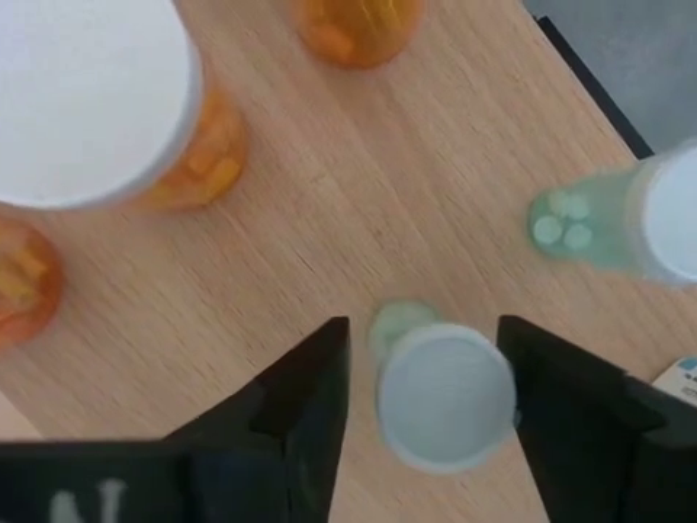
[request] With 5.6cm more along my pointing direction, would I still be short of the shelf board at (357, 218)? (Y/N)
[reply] N.
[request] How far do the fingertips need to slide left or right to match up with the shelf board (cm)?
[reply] left 1.9
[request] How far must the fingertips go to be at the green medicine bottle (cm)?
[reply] 2.6
